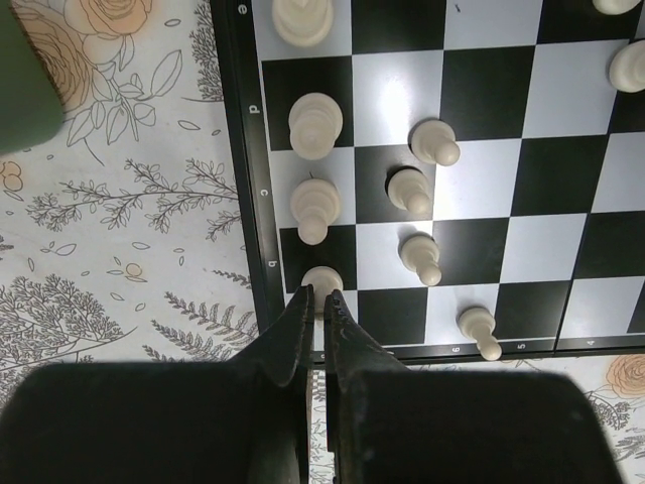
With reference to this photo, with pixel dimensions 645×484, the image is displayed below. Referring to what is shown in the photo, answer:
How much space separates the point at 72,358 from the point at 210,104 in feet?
0.525

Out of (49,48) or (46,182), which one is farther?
(46,182)

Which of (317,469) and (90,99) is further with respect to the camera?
(317,469)

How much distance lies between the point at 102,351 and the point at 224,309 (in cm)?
7.5

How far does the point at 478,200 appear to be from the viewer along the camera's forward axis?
157 millimetres

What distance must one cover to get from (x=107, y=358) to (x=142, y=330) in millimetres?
30

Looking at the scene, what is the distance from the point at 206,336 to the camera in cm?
20.7

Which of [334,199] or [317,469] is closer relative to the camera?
[334,199]

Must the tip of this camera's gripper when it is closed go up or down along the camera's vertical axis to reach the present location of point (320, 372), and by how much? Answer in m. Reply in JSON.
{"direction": "down", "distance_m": 0.051}

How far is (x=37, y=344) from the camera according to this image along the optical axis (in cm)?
20.9

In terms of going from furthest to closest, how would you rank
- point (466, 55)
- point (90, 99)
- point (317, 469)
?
1. point (317, 469)
2. point (90, 99)
3. point (466, 55)

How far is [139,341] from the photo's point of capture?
208mm

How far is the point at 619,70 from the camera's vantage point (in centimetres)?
13.3

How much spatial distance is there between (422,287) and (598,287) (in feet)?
0.261

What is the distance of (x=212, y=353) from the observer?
21.1cm

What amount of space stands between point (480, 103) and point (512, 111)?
0.013m

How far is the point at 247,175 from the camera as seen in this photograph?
153 mm

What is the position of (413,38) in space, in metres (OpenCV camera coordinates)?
(0.031, -0.071, 0.133)

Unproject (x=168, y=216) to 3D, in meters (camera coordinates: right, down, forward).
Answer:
(-0.071, -0.013, 0.178)

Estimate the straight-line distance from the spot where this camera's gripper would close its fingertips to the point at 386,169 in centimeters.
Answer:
5.5

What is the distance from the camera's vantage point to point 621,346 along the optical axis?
0.622 ft

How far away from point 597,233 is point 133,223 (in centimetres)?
20.3

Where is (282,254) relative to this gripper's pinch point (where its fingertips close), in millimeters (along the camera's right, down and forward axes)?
(-16, -15, 18)

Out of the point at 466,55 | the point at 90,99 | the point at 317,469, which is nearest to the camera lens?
the point at 466,55

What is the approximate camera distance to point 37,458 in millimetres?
29

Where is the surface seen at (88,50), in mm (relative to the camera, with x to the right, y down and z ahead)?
(-91, -75, 150)

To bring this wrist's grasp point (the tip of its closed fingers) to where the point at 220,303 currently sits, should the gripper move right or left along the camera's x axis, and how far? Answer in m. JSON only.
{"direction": "left", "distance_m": 0.050}
